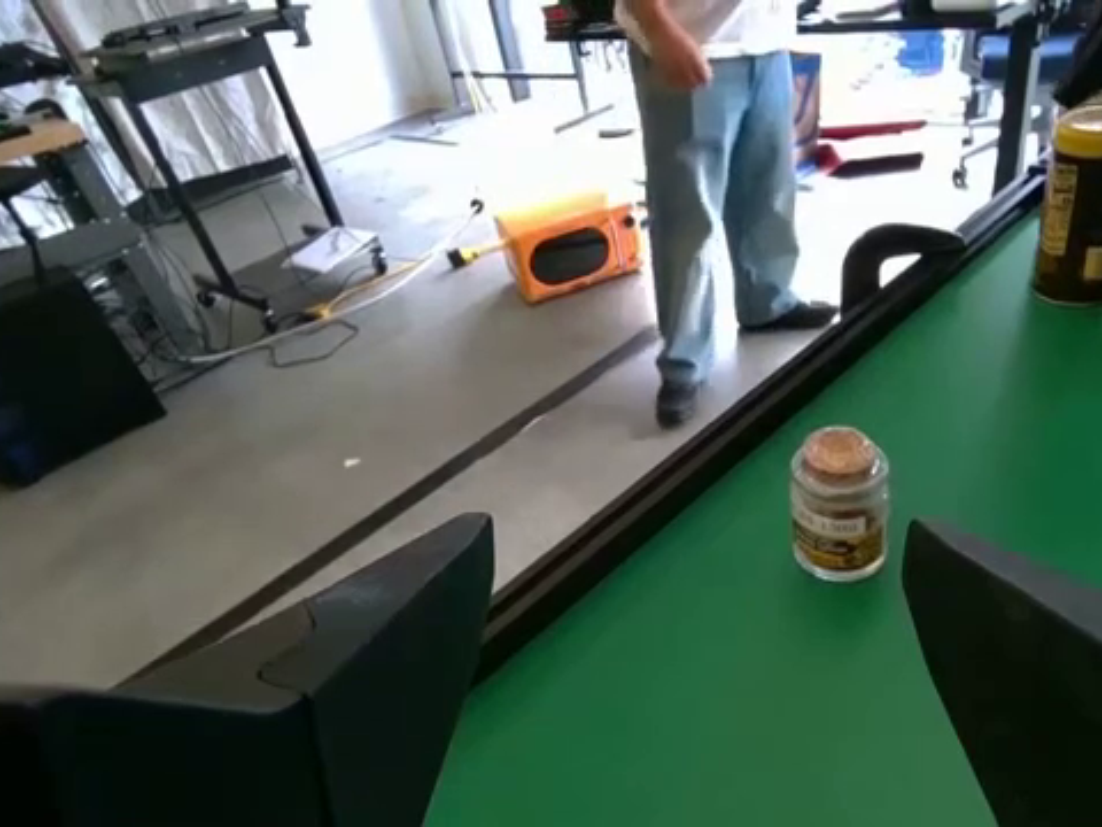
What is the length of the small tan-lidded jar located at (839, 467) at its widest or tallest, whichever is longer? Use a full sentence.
The estimated length of the small tan-lidded jar located at (839, 467) is 2.6 inches.

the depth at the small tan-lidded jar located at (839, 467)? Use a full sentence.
From the look of it, the small tan-lidded jar located at (839, 467) is 11.7 inches from the camera.

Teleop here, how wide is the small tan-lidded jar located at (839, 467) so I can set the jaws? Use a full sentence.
Edge to edge, the small tan-lidded jar located at (839, 467) spans 1.6 inches.

